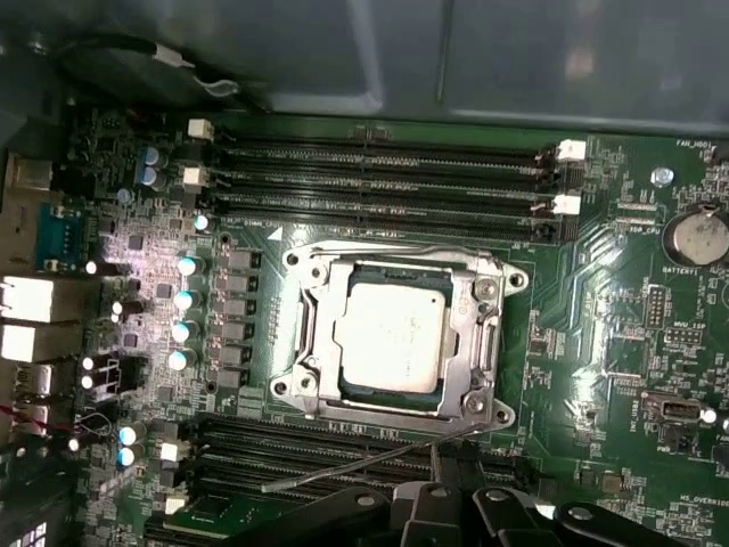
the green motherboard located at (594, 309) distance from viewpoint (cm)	18.0
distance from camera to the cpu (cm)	18.2
